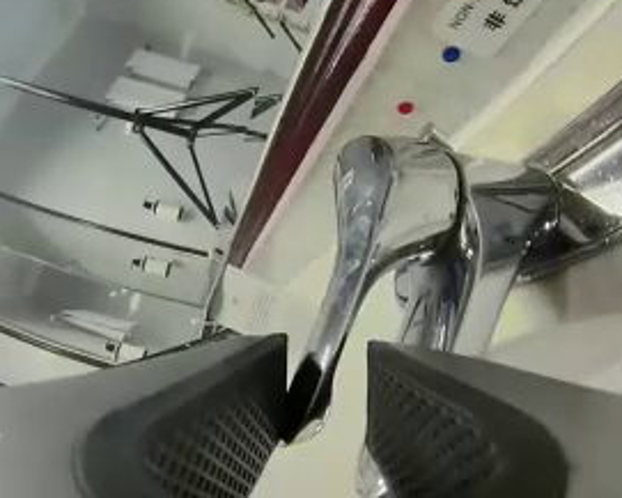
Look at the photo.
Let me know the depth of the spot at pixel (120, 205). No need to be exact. 54 in.
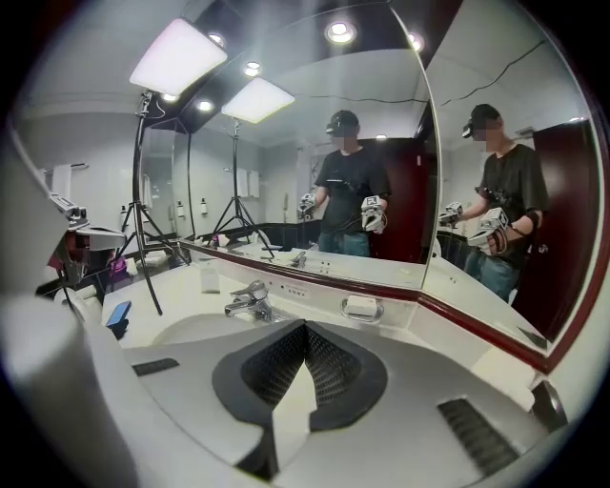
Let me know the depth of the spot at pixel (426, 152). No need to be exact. 41 in.
